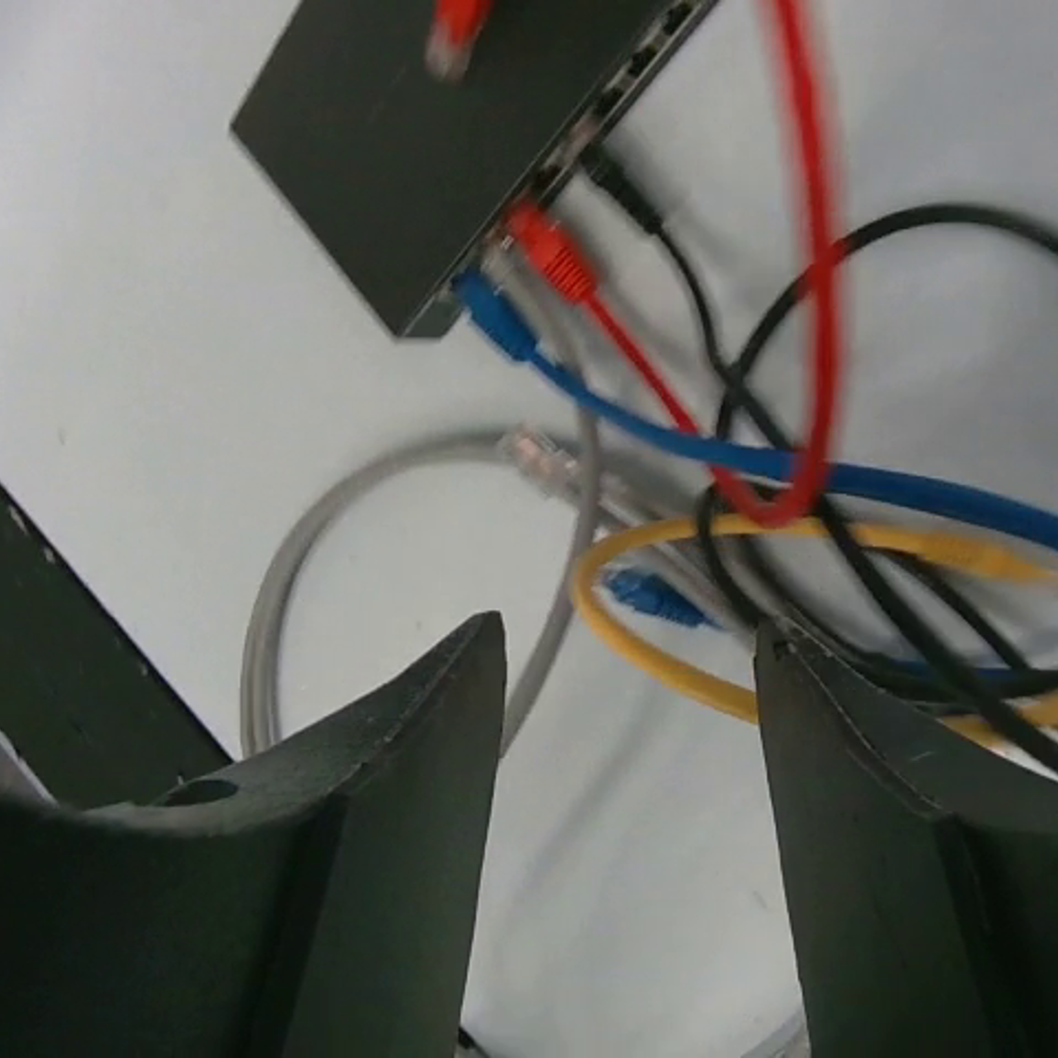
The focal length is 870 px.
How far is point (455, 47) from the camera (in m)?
0.25
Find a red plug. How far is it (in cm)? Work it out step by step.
Location: (549, 247)
Opposite edges: (512, 211), (594, 294)
Size in the image = sqrt((594 - 512)**2 + (294 - 211)**2) = 117 px
Physical size ~ 3.6 cm
Depth = focal length * physical size / size in the image = 870 * 3.6 / 117 = 26.8 cm
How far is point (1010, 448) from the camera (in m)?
0.24
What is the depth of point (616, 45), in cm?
23.6
